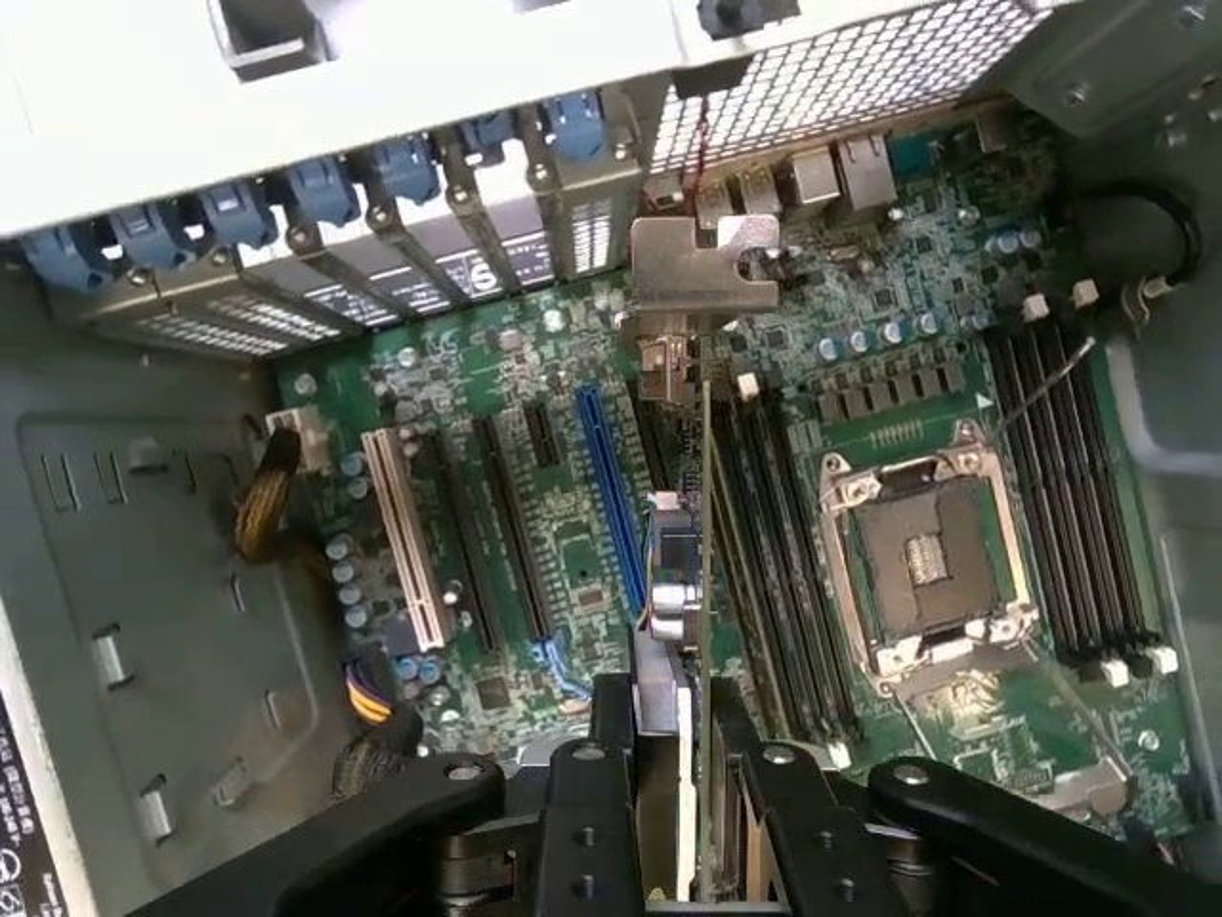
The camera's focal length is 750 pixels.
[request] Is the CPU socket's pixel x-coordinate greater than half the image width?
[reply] yes
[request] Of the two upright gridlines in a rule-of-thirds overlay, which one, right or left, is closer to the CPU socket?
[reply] right
